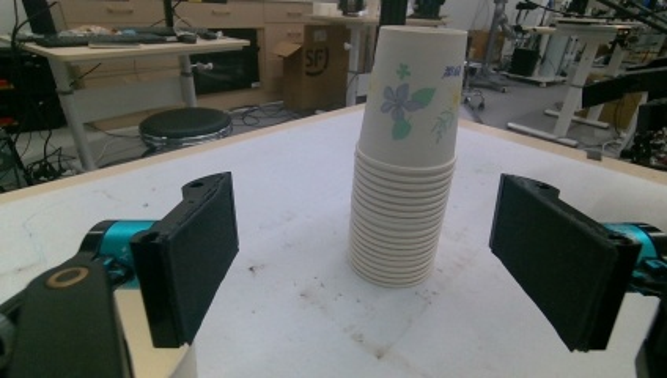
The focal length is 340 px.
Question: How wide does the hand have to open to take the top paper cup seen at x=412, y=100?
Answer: 5.7 centimetres

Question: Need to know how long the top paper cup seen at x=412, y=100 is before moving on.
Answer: 8.1 centimetres

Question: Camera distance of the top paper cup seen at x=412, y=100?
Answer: 20.2 centimetres

